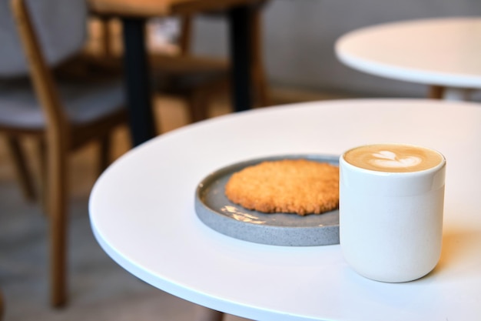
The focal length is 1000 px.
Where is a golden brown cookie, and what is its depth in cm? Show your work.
Pixel: (286, 187)
Endpoints: (225, 187), (338, 186)
Size in the image = sqrt((338 - 225)^2 + (187 - 186)^2) = 113 px
True size ≈ 10.2 cm
Distance from the camera = focal length * true size / size in the image = 1000 * 10.2 / 113 = 90.3 cm
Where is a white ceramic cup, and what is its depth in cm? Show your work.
Pixel: (392, 210)
Endpoints: (390, 144), (392, 281)
Size in the image = sqrt((392 - 390)^2 + (281 - 144)^2) = 137 px
True size ≈ 10.8 cm
Distance from the camera = focal length * true size / size in the image = 1000 * 10.8 / 137 = 78.8 cm
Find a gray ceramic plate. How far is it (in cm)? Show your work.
Pixel: (260, 221)
Endpoints: (195, 198), (338, 229)
Size in the image = sqrt((338 - 195)^2 + (229 - 198)^2) = 146 px
True size ≈ 12.7 cm
Distance from the camera = focal length * true size / size in the image = 1000 * 12.7 / 146 = 87.0 cm
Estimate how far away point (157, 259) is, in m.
0.84
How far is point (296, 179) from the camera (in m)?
0.92
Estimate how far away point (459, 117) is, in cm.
109.3
